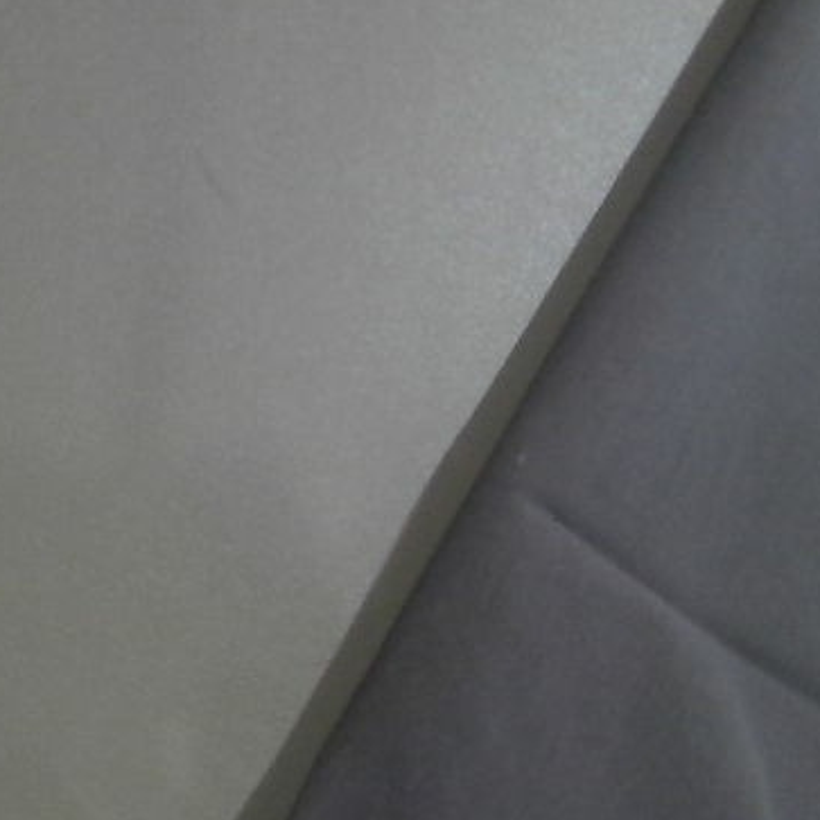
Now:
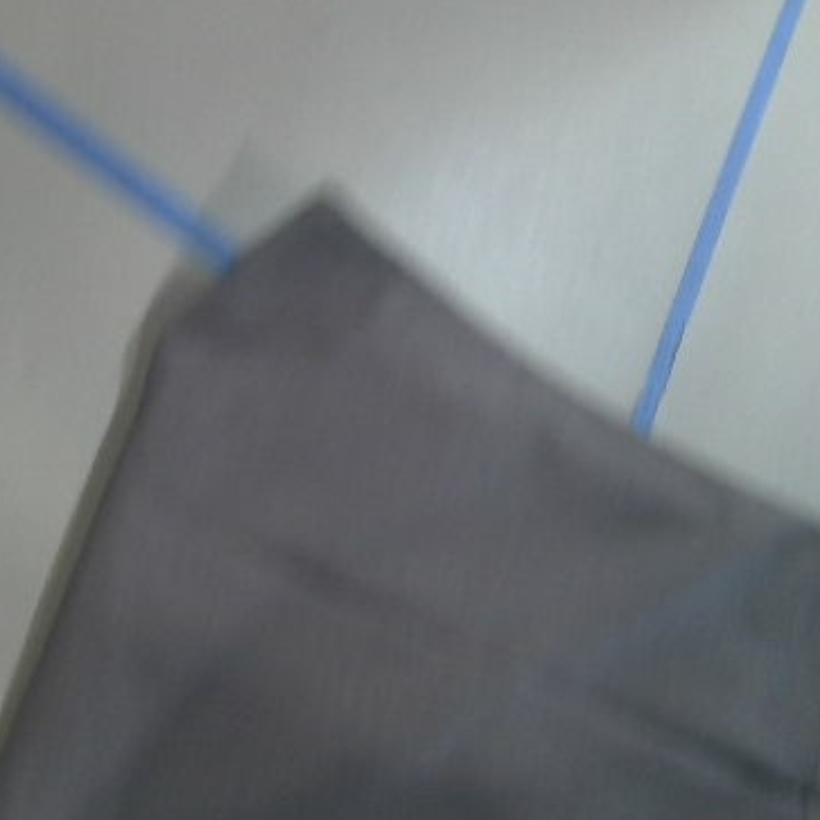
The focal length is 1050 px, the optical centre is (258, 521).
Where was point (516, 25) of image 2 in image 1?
out of view
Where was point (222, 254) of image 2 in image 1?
out of view
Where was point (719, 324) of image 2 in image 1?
out of view
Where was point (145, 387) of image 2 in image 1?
out of view
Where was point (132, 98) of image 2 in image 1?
out of view
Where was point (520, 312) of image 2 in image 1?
out of view
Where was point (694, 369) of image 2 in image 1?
out of view
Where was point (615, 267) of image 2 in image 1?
out of view
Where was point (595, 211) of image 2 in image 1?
out of view
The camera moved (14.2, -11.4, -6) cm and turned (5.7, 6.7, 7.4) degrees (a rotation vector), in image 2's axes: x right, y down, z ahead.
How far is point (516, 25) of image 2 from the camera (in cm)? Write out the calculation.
Same point in image 1: out of view, so can't triangulate
Depth ≈ 39.2 cm
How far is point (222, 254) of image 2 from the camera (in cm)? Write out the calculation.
Same point in image 1: out of view, so can't triangulate
Depth ≈ 32.4 cm
